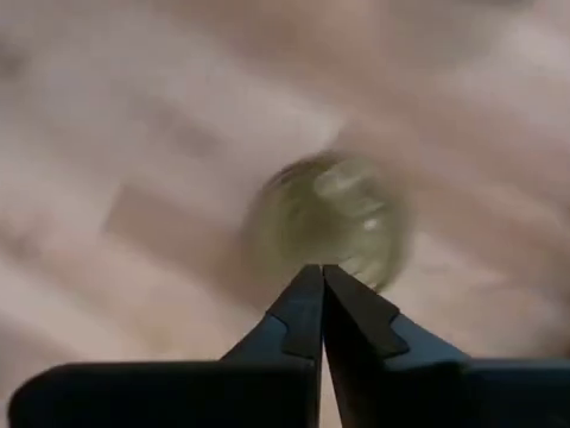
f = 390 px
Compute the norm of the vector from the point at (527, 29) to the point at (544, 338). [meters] Roughly 0.195m in a straight line.
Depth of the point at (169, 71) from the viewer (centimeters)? The depth is 23.7cm.
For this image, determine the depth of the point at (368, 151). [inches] Depth: 9.4in.
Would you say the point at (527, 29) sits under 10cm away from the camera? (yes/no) no
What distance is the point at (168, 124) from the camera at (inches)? Close to 9.5in.
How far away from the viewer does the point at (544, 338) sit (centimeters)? Roughly 25.1cm.
